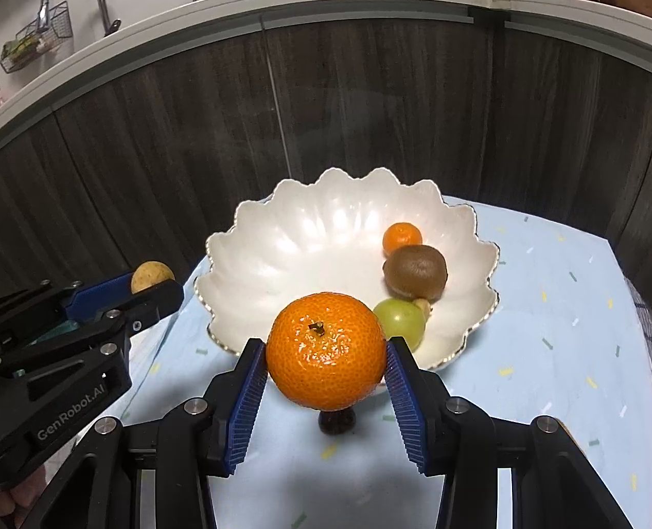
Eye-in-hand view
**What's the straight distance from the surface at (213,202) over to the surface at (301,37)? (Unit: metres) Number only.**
0.339

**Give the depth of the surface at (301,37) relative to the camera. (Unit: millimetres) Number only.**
412

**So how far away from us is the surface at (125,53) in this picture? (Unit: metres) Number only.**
0.341

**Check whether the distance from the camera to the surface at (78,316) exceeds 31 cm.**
No.

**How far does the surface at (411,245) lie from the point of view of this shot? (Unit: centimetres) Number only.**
30.0

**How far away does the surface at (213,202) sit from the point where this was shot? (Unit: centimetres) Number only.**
57.0

